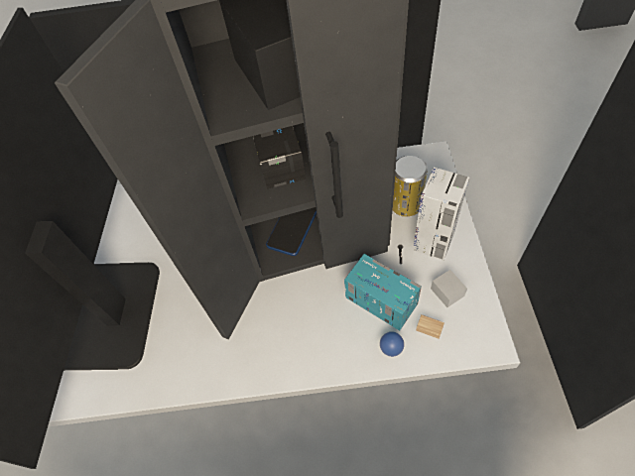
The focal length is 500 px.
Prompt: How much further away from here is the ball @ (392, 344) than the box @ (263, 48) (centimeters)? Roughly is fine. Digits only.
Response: 26

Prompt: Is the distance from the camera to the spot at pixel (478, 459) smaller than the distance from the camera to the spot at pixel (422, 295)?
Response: nope

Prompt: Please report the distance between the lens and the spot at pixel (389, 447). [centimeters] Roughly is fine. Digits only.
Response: 144

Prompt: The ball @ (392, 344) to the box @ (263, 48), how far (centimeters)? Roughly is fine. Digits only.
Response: 52

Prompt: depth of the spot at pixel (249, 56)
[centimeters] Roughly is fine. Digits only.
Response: 62

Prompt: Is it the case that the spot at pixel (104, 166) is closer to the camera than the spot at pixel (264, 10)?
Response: nope

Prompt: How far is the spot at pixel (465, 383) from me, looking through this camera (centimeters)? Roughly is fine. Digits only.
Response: 152

